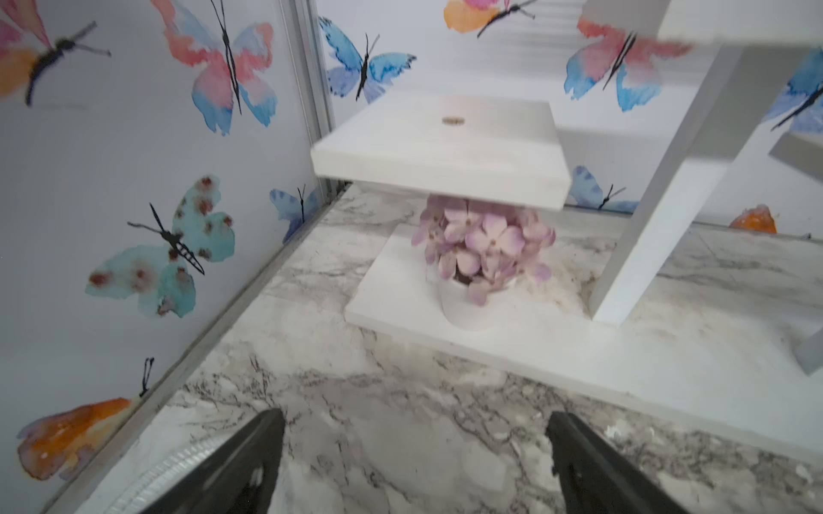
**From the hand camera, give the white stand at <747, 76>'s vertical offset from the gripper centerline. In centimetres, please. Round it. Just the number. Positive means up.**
+10

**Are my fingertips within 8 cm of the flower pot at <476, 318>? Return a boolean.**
false

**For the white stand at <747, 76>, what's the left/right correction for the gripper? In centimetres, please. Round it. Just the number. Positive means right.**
+17

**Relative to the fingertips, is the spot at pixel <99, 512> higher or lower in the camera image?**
lower

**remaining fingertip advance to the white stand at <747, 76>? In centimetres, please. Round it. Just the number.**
11

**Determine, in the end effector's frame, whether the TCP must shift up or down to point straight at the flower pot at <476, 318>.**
down

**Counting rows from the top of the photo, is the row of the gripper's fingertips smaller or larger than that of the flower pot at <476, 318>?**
larger

